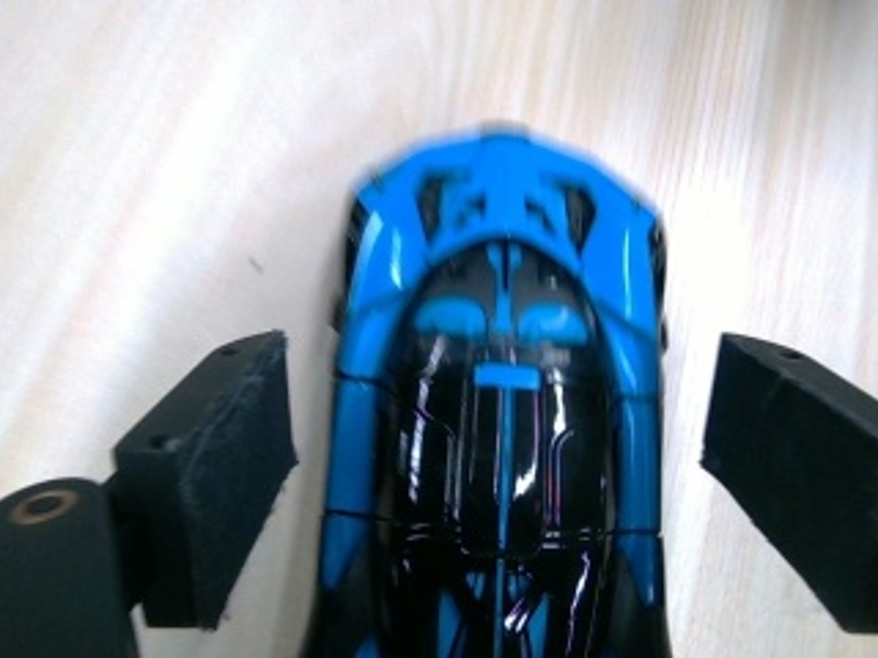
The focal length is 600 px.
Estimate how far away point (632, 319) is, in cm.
11.7
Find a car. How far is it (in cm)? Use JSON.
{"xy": [489, 557], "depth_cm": 8.1}
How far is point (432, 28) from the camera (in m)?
0.162
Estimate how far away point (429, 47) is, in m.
0.161
